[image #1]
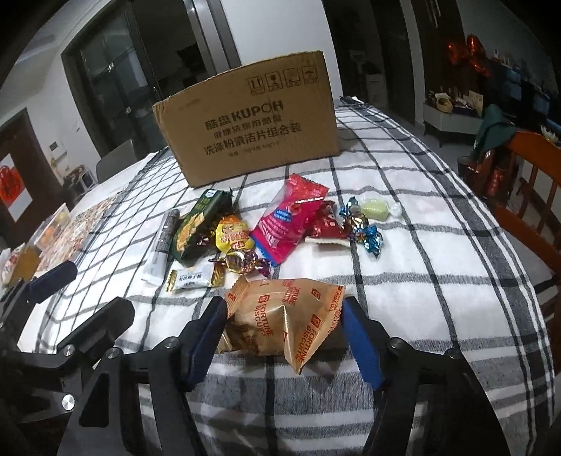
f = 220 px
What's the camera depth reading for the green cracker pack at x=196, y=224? roughly 196 mm
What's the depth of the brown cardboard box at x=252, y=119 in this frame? roughly 238 mm
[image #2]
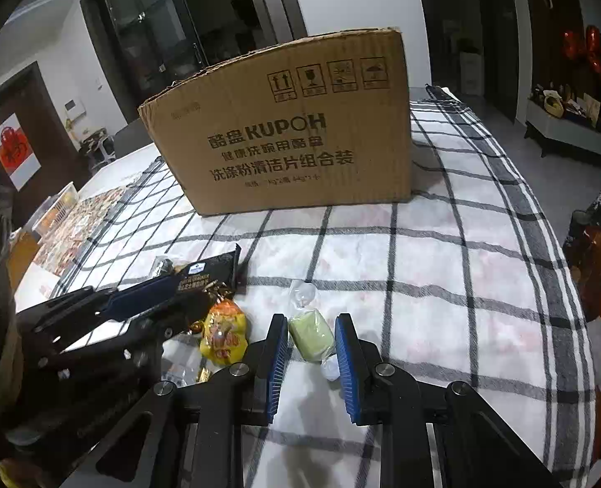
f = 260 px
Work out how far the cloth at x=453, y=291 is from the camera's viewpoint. roughly 150 mm
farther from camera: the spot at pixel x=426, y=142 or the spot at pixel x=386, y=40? the spot at pixel x=426, y=142
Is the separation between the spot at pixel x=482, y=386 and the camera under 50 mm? no
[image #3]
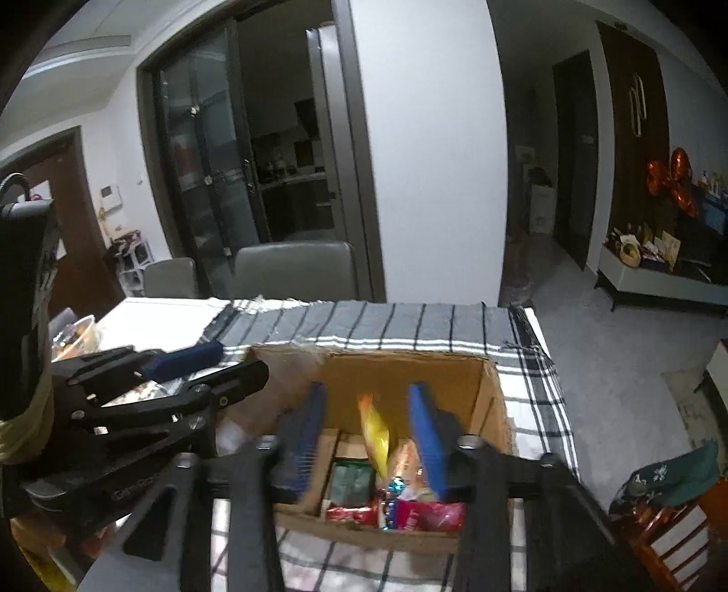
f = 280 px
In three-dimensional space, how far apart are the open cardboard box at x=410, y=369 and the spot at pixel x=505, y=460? roughly 173 mm
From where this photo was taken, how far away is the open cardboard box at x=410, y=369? roughly 241 mm
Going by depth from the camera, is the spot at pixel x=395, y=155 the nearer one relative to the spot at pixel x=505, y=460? no
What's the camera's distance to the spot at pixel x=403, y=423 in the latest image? roughly 292 mm
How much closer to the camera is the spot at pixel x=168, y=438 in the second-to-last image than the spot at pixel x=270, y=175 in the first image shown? 237 mm
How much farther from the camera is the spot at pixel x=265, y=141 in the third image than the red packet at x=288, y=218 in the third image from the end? 2927 mm
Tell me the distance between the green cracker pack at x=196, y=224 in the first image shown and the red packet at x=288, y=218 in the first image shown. roughly 90 mm
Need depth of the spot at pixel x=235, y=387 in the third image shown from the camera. roughly 121 mm
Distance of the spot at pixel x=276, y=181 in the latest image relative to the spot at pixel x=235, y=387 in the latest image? roughly 3667 mm
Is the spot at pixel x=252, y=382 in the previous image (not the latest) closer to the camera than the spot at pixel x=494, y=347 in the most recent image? yes
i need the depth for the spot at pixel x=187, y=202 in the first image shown roughly 296 mm
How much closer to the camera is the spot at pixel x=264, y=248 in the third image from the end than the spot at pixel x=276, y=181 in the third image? 2980 mm
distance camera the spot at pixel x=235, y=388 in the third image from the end roughly 112 mm
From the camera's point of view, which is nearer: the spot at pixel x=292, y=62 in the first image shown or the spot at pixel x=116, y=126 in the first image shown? the spot at pixel x=292, y=62 in the first image shown
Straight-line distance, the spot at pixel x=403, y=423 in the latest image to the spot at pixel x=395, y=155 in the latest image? roughly 1118 mm
